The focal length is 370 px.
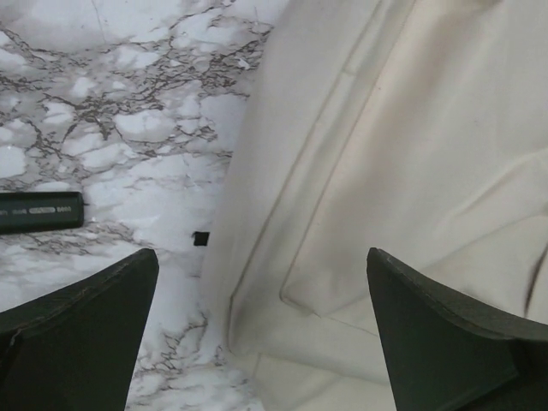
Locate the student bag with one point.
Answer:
(427, 128)

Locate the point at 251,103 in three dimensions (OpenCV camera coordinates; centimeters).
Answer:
(-1.2, -5.6, 20.2)

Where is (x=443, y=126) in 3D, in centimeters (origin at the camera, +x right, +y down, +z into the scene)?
(9.4, -4.4, 20.4)

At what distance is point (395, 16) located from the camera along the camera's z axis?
0.663ft

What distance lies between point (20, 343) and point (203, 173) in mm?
200

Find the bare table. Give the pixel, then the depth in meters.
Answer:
(41,86), 0.249 meters

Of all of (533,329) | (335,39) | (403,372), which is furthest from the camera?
(335,39)

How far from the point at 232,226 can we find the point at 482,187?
14.6cm

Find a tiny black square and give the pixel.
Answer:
[201, 238]

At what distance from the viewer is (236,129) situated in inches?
10.59

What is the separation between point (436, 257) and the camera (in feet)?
0.689

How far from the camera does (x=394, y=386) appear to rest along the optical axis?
0.379 feet

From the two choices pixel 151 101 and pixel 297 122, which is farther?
pixel 151 101

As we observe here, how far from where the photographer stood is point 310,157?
0.639 ft

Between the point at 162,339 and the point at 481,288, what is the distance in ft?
0.680

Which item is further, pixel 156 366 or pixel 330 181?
pixel 156 366

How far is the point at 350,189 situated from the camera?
0.200 meters

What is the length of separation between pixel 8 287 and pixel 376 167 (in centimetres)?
24.1

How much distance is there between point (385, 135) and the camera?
0.202 metres

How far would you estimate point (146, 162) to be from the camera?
25.8cm
